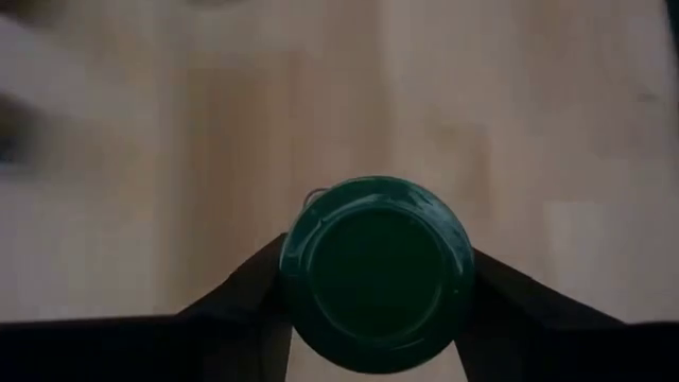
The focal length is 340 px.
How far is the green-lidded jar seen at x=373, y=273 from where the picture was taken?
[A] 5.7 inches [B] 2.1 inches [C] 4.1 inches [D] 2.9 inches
[D] 2.9 inches
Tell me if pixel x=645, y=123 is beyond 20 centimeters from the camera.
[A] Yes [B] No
[A] Yes
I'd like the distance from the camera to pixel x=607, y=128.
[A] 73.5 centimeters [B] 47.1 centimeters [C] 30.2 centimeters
[C] 30.2 centimeters
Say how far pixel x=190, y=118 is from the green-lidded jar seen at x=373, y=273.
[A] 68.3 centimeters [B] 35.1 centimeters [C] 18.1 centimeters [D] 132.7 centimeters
[B] 35.1 centimeters
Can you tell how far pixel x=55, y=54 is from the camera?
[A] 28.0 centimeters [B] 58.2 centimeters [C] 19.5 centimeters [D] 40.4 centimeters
[D] 40.4 centimeters
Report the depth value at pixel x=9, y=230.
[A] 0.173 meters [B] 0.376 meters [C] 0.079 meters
[B] 0.376 meters
